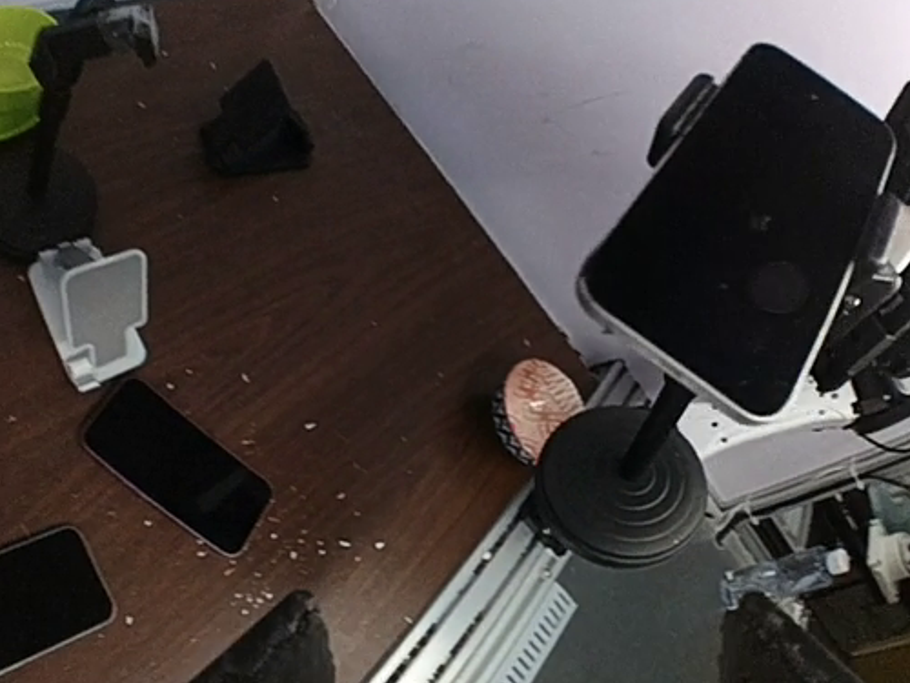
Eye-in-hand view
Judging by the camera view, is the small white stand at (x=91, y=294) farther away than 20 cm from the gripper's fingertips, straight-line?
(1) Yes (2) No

(1)

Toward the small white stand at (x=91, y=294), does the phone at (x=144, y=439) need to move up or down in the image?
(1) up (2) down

(1)

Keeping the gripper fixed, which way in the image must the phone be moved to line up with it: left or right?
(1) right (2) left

(1)

